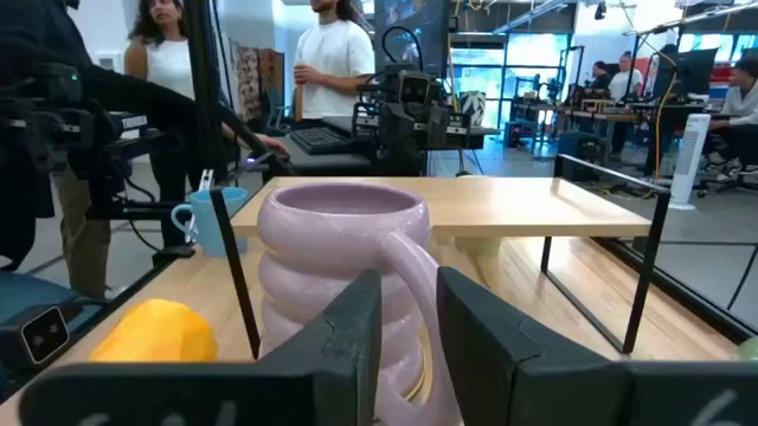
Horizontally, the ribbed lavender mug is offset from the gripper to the left.
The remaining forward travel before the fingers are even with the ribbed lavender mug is 5 centimeters.
